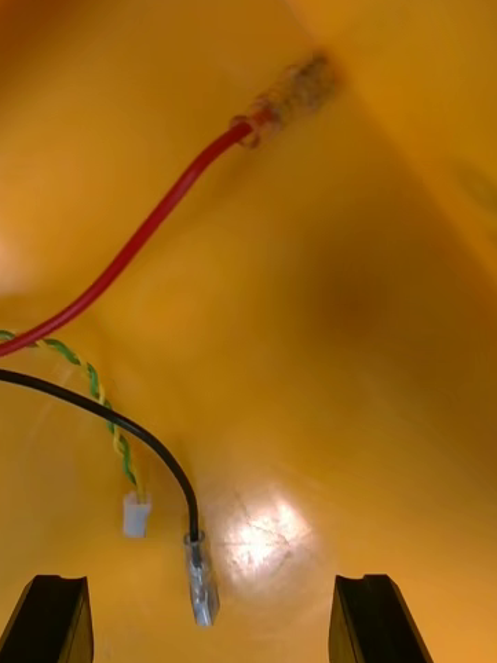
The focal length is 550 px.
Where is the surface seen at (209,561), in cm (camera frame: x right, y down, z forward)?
(-0.9, 5.3, 12.5)

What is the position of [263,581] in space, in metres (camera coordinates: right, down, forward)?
(0.004, 0.060, 0.131)

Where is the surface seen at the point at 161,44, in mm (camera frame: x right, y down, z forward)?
(-14, -45, 84)

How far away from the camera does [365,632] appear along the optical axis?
0.089 metres

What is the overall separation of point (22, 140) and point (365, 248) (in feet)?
0.204

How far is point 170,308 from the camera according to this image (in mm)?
101

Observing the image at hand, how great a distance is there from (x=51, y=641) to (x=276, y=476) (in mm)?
54

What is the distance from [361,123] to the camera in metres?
0.092

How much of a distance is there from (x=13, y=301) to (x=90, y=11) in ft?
0.166

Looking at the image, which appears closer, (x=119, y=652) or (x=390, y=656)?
(x=390, y=656)

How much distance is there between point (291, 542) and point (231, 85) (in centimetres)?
9.8

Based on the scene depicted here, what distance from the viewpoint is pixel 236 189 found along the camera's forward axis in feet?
0.308

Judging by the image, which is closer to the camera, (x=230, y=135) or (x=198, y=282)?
(x=230, y=135)

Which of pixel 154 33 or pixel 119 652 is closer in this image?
pixel 154 33

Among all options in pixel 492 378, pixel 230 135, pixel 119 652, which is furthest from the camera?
pixel 119 652

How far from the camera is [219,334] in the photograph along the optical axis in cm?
10.4

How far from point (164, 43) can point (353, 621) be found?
98 millimetres

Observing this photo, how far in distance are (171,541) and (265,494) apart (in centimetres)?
2.5

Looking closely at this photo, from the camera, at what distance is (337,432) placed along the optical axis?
0.116 m

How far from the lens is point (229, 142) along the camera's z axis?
0.073 m

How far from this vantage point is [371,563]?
0.131 meters

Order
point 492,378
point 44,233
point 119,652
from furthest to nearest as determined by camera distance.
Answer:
point 119,652 > point 492,378 > point 44,233

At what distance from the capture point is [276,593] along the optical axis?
0.133 m
